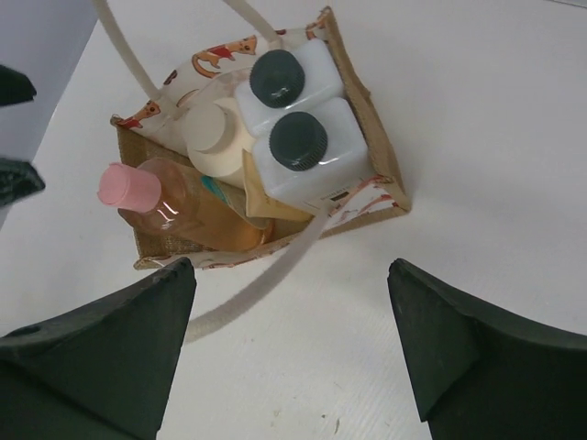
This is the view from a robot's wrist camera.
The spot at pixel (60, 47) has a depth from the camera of 59 cm.
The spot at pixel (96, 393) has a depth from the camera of 8 cm.
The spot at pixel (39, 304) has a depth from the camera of 54 cm.
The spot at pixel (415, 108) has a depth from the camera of 37 cm.
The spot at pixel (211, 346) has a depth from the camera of 42 cm.
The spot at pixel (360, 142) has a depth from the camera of 22 cm.
